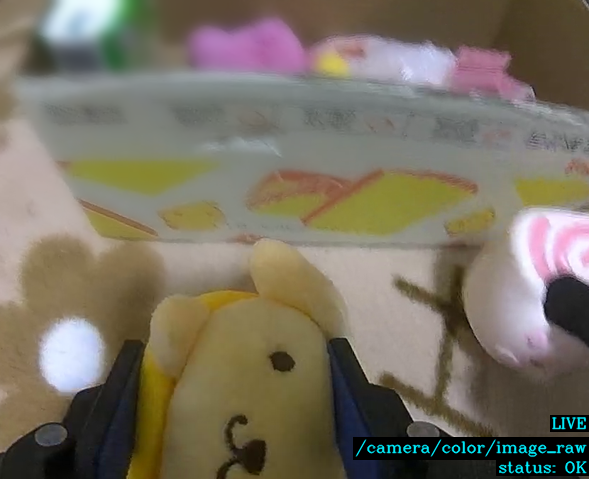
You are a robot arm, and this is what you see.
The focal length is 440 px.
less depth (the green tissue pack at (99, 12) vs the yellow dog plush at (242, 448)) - the yellow dog plush
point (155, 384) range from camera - 10.0 centimeters
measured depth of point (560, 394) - 19.3 centimeters
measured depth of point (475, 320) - 17.2 centimeters
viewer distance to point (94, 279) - 19.2 centimeters
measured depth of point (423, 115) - 12.5 centimeters
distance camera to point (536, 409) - 18.8 centimeters
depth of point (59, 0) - 12.2 centimeters
